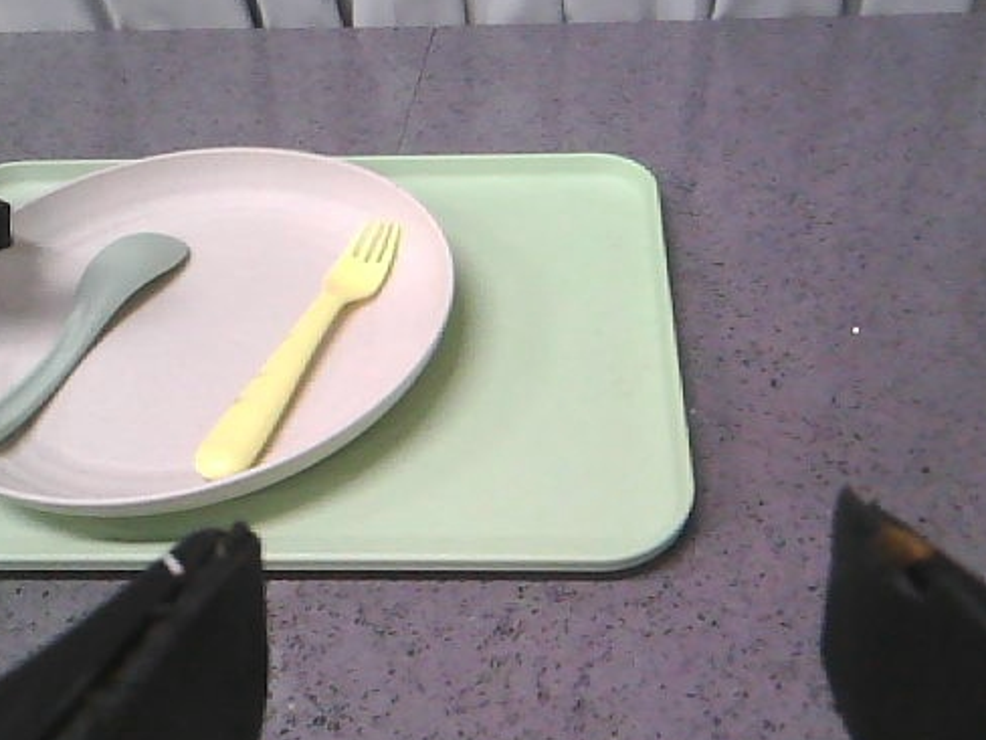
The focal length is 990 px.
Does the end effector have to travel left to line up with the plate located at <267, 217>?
yes

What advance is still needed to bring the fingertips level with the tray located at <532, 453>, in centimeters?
Estimated 24.4 centimeters.

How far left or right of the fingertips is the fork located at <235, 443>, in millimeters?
It comes to 116 millimeters left.

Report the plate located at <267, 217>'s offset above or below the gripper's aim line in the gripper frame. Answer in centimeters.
Move the gripper 5.7 centimeters down.

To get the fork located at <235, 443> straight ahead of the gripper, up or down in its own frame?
Move down.

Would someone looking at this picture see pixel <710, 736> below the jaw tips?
Yes.

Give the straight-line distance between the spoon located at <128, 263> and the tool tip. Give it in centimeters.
The gap is 40.0 centimeters.

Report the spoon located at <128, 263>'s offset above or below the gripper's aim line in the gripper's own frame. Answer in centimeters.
It's 6.8 centimeters down in the gripper's frame.

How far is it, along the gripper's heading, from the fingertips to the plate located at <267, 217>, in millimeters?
Looks like 391 millimeters.

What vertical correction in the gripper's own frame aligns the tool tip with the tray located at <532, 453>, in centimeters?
Go 11.2 centimeters down.

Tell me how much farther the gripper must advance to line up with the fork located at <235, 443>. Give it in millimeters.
About 251 millimeters, forward only.

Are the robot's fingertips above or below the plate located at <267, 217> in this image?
The robot's fingertips appear below the plate located at <267, 217> in the image.

